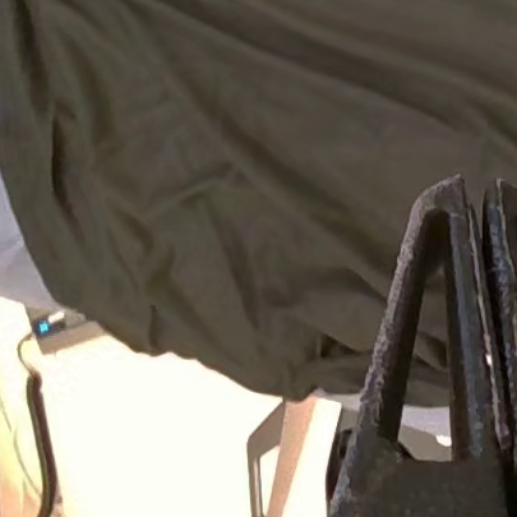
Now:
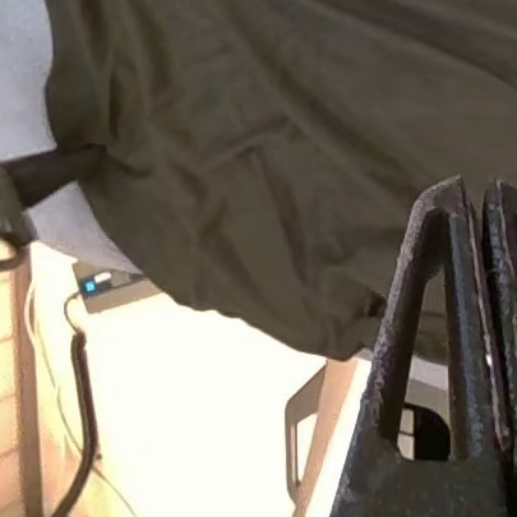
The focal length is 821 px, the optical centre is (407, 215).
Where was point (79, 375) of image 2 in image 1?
[36, 417]
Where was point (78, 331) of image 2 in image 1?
[33, 372]
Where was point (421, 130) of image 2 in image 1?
[365, 173]
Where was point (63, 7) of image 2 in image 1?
[0, 58]
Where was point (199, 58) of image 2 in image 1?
[141, 106]
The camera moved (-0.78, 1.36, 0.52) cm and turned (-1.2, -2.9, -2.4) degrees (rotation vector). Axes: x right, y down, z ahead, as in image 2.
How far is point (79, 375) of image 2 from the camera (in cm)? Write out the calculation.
Same point in image 1: (36, 417)
Lens distortion: small
Without the rotation = (36, 417) rotated by (1.2, 2.9, 2.4) degrees = (79, 380)
Disparity in y = 380 - 375 = 5 px, too small to triangulate
Estimated depth ≈ 166.7 cm
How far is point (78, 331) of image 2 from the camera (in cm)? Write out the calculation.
Same point in image 1: (33, 372)
Lens distortion: small
Without the rotation = (33, 372) rotated by (1.2, 2.9, 2.4) degrees = (78, 337)
Disparity in y = 337 - 331 = 6 px, too small to triangulate
Estimated depth ≈ 164.6 cm
